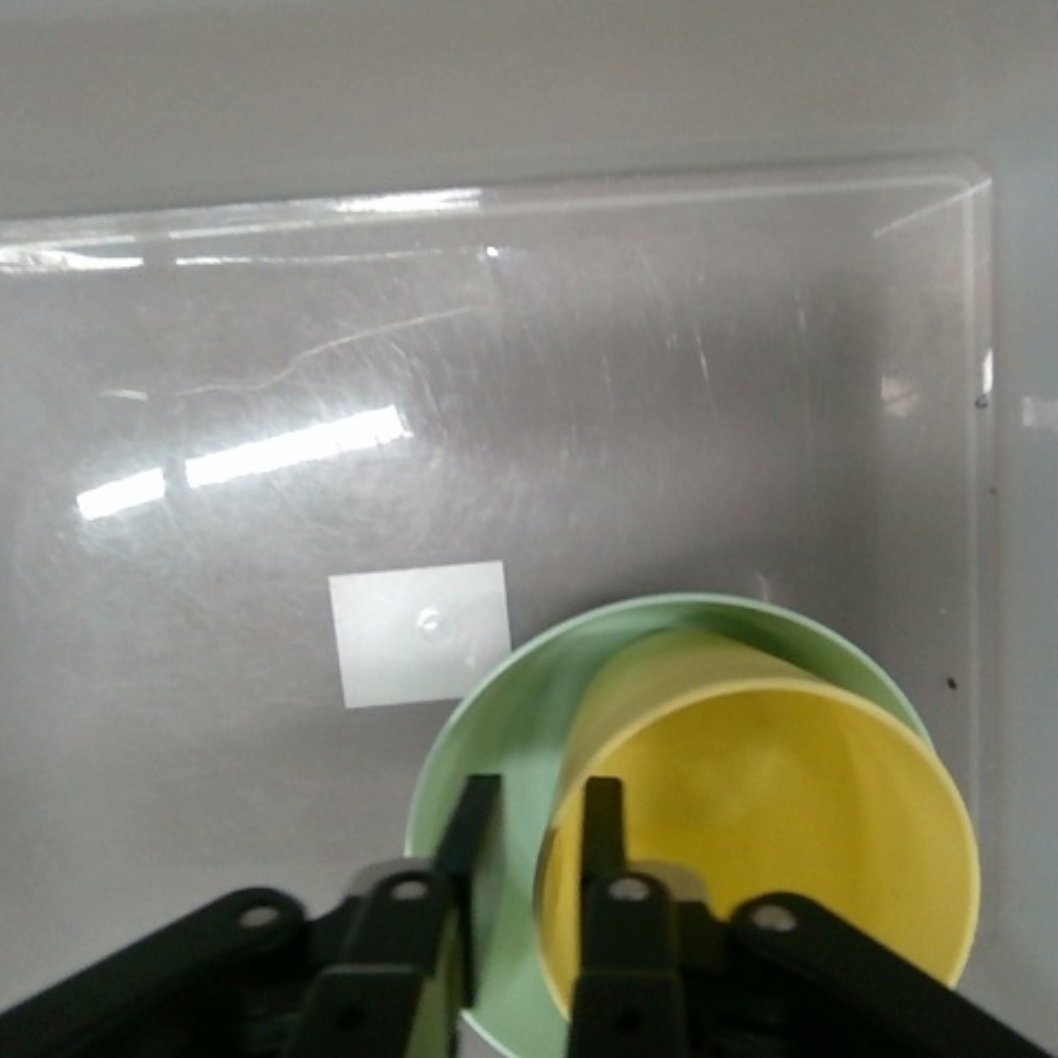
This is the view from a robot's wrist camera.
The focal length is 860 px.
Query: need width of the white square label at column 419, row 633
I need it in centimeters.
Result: about 4.5 cm
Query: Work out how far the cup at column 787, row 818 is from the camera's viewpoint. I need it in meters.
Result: about 0.211 m
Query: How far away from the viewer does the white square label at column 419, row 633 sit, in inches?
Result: about 8.8 in
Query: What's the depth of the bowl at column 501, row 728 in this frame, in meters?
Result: about 0.207 m
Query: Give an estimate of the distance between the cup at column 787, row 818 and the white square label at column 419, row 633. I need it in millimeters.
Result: about 104 mm
